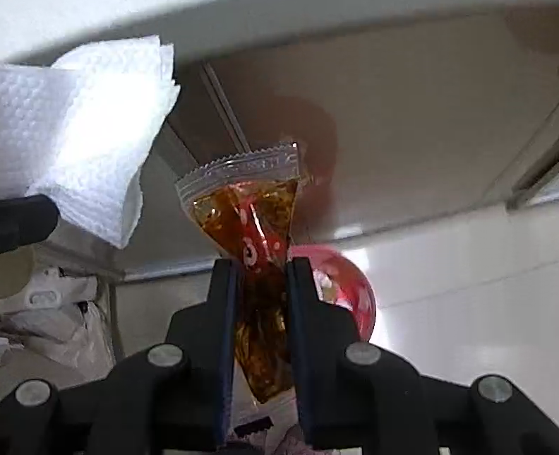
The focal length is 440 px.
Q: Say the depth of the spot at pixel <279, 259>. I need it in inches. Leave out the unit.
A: 4.6
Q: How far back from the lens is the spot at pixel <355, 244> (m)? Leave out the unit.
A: 0.832
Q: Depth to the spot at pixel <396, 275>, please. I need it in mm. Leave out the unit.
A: 805
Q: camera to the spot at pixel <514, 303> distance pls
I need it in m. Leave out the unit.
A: 0.753
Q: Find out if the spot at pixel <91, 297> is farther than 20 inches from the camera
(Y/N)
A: Y.
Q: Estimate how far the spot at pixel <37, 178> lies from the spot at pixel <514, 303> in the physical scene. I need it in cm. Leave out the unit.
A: 85.1
